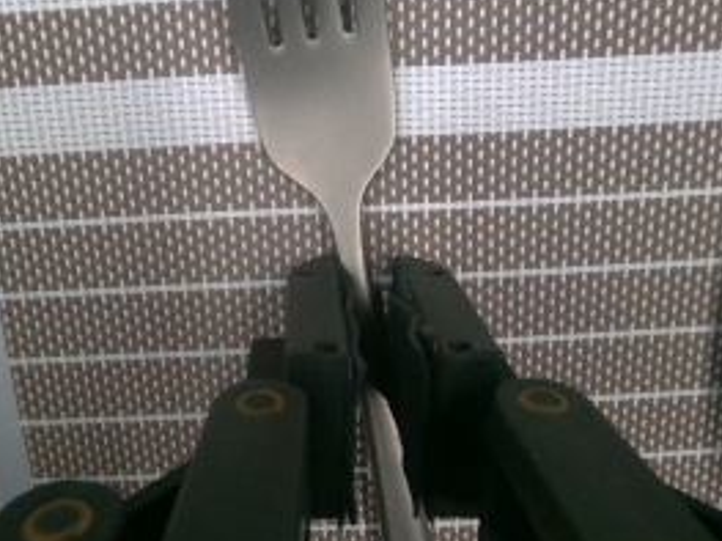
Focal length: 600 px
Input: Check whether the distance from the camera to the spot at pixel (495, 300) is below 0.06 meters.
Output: no
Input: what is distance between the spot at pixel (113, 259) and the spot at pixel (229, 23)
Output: About 0.046 meters, straight-line.
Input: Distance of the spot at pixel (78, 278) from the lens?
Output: Close to 0.105 meters.
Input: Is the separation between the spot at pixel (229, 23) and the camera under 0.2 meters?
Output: yes
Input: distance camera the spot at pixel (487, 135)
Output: It's about 0.105 meters away.
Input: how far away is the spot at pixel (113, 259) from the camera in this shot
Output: Roughly 0.105 meters from the viewpoint.
